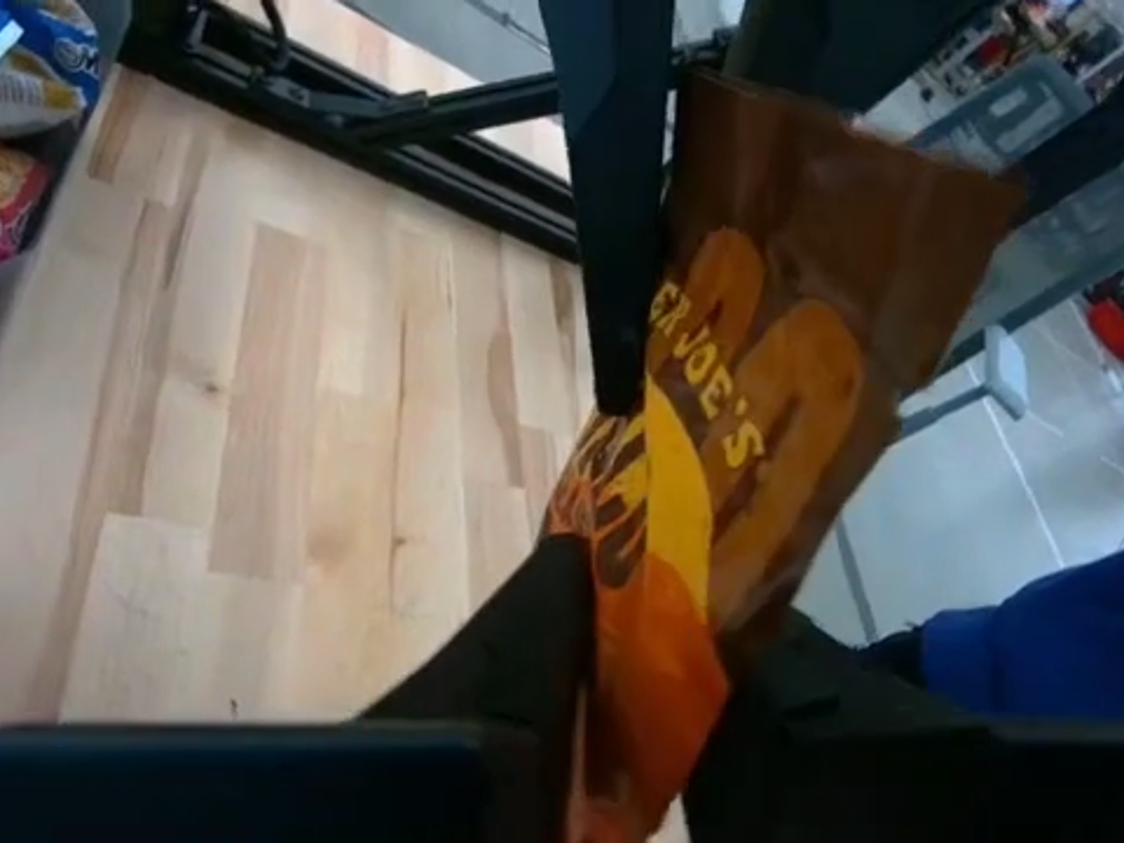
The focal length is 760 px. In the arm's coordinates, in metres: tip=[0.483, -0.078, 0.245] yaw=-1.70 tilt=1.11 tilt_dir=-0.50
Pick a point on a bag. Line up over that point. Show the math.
Bag: at (773, 352)
Where the gripper would land: (171, 818)
Error right in the picture: about -0.018 m (measured parallel to the ground, though from here the point appears right of the landing spot)
Error up in the picture: about -0.002 m
Picture right, in the arm's axes = (cos(yaw), sin(yaw)) = (cos(-1.70), sin(-1.70)) = (-0.129, -0.992)
Picture up, in the arm's axes = (-sin(yaw), cos(yaw)) = (0.992, -0.129)
Move = error right * picture right + error up * picture up = -0.018 * (-0.129, -0.992) + (-0.002) * (0.992, -0.129) = (0.000, 0.018) m
Goal = tip + move = (0.483, -0.078) + (0.000, 0.018) = (0.483, -0.060) m
Distance to move = sqrt(0.000^2 + 0.018^2) = 0.018 m
Lined up before the move (within 0.02 m)? 0.018 < 0.02, so yes
